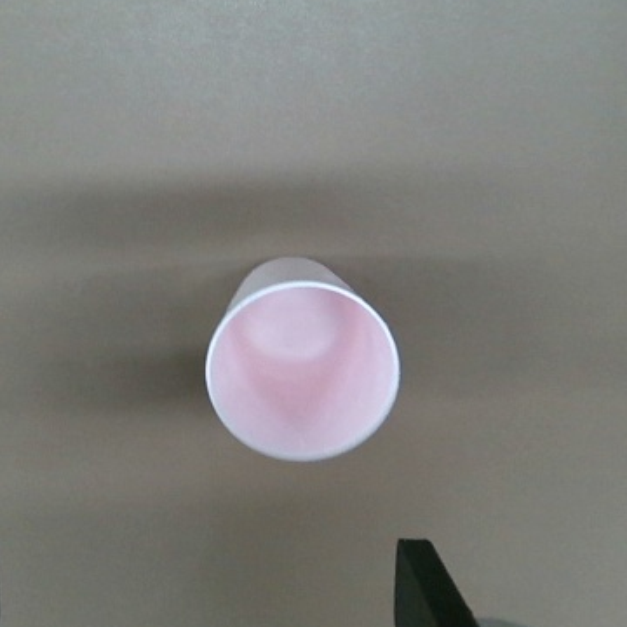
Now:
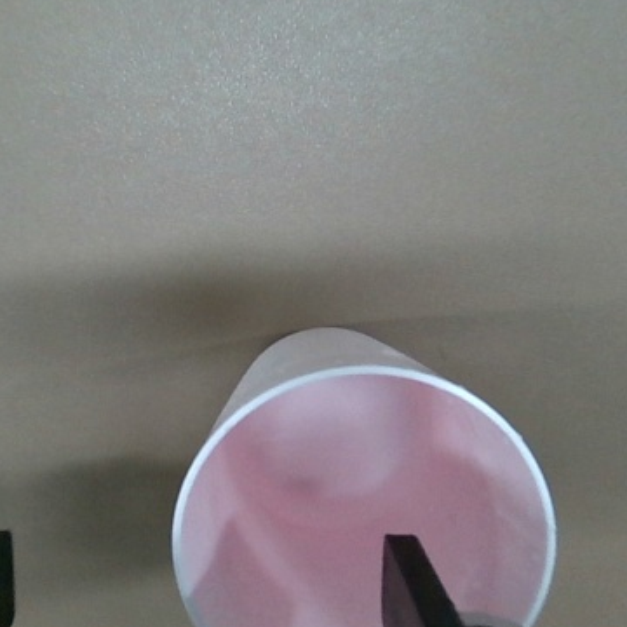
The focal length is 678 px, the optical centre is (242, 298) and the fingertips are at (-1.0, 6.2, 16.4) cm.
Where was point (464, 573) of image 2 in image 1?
[347, 408]
